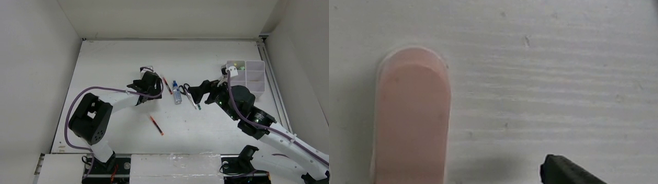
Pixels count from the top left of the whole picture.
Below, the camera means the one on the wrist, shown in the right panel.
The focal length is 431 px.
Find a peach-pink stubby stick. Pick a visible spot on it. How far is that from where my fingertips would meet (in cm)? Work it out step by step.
Where the fingertips would meet: pixel (434, 163), depth ≈ 14.9 cm
Peach-pink stubby stick: pixel (411, 138), depth ≈ 13.1 cm
Forward = object depth - fingertip depth = 13.1 - 14.9 = -1.8 cm
Right of the fingertips ≈ -0.6 cm
Down from the fingertips ≈ -1.0 cm
Distance = sqrt(forward^2 + right^2 + down^2) = sqrt((-1.8)^2 + (-0.6)^2 + (-1.0)^2) = 2.1 cm
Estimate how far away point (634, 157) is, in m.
0.176
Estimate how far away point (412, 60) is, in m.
0.123
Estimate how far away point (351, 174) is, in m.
0.167
